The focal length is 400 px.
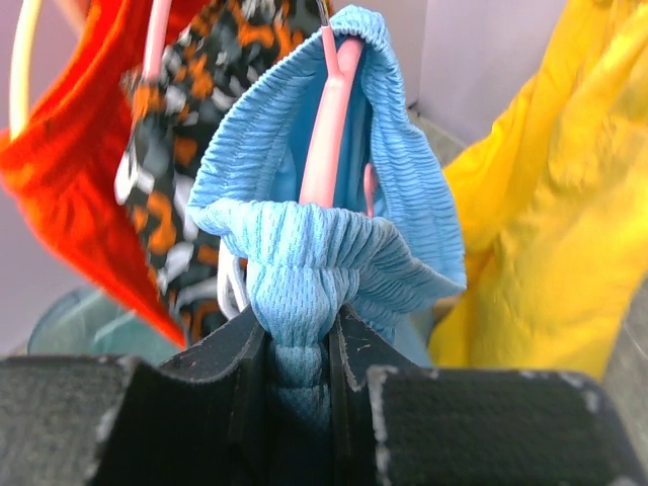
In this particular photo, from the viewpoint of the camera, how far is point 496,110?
720 mm

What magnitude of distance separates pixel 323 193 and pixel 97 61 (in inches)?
10.46

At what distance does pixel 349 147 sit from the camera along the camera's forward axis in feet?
0.617

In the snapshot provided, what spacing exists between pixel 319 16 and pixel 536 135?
0.334 m

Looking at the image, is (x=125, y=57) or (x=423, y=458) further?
(x=125, y=57)

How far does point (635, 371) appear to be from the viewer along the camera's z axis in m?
0.527

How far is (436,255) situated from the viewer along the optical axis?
0.617ft

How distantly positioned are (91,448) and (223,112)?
0.321 metres

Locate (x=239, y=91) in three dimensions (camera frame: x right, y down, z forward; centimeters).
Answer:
(-7.2, -13.4, 34.4)

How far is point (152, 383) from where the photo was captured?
0.123 feet

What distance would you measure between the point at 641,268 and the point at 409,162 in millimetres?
174

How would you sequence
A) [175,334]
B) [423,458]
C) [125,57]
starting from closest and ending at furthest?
[423,458], [125,57], [175,334]

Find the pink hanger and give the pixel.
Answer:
[329, 133]

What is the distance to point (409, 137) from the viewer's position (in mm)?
182

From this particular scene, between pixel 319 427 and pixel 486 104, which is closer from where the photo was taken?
pixel 319 427

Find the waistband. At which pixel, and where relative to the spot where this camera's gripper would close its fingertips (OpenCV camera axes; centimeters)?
(295, 274), offset (-0.1, -1.0, -4.9)

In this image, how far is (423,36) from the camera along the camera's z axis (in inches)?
29.95

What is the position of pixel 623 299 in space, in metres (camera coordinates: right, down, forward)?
(0.203, 0.036, 0.264)

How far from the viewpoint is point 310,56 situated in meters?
0.162
